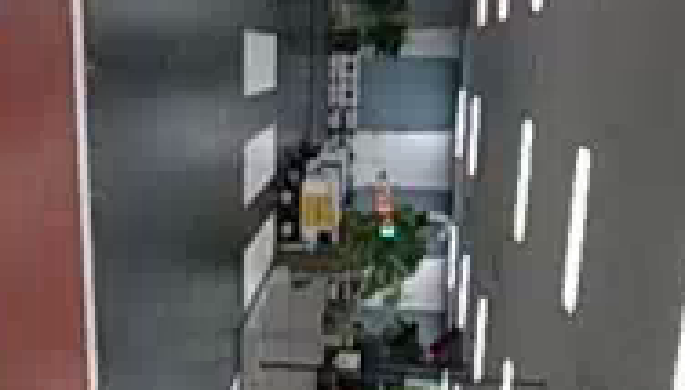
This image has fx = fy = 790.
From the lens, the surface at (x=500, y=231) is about 32.9ft away.
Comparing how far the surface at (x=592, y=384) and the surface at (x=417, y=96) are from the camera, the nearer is the surface at (x=592, y=384).
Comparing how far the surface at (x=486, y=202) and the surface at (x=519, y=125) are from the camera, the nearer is the surface at (x=519, y=125).
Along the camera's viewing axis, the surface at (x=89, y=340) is 10.2ft out.
